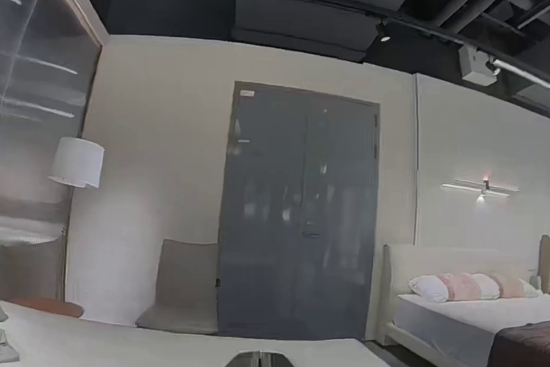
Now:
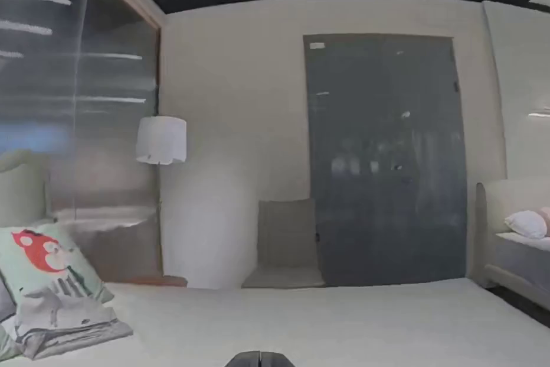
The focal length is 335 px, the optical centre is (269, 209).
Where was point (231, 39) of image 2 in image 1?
[166, 72]
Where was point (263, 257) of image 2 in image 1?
[160, 297]
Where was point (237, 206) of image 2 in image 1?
[144, 240]
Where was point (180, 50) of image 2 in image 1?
[116, 73]
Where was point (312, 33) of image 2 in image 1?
[244, 81]
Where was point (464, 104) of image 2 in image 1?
[381, 168]
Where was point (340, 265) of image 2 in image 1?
[236, 313]
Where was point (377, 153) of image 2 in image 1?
[290, 203]
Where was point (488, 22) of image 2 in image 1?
[417, 94]
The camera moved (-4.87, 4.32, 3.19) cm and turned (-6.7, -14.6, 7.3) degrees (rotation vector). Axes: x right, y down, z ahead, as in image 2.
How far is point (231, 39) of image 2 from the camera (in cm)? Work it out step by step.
Match in image 1: (166, 72)
Lens distortion: too large to triangulate
Depth ≈ 289.0 cm
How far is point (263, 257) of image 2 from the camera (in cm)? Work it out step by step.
Match in image 1: (160, 297)
Lens distortion: too large to triangulate
Depth ≈ 209.5 cm
